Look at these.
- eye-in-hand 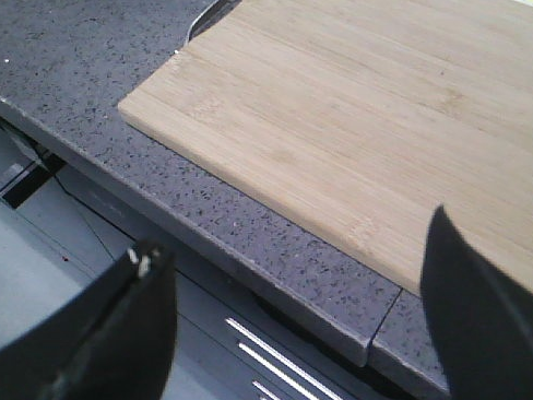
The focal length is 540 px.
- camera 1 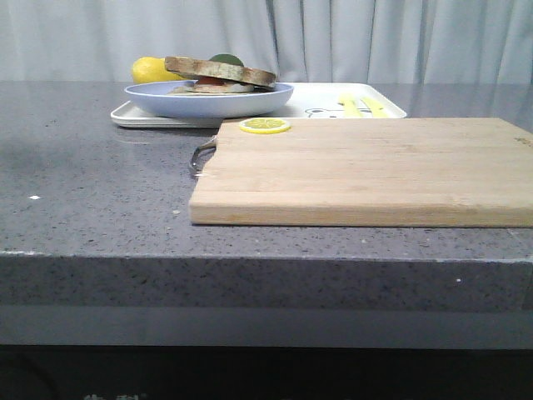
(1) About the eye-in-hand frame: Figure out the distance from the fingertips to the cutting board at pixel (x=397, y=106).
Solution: Around 24.7 centimeters, I'd say.
